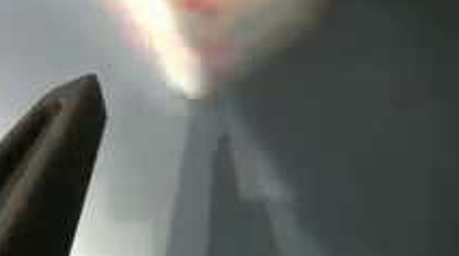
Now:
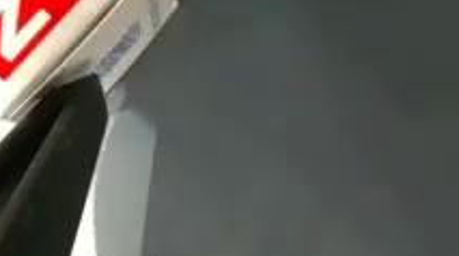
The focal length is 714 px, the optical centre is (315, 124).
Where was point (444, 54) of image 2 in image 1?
[413, 58]
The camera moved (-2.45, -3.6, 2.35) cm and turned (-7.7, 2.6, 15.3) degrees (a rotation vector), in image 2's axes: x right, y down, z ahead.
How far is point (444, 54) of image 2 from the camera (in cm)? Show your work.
Same point in image 1: (413, 58)
Lens distortion: small
With the camera's turn undone = (413, 58) rotated by (7.7, -2.6, -15.3) degrees = (348, -59)
Shift in y = -59 − 54 = -113 px
Pixels from centre = -59 − 124 = -183 px
Depth = (focal length × move down − pixels from centre × move ahead) ÷ shift = (714 × (-3.6) − (-183) × 2.35) ÷ (-113) = (-2570.4 − (-430.05)) ÷ (-113) = -2140.35 ÷ (-113) = 18.9 cm
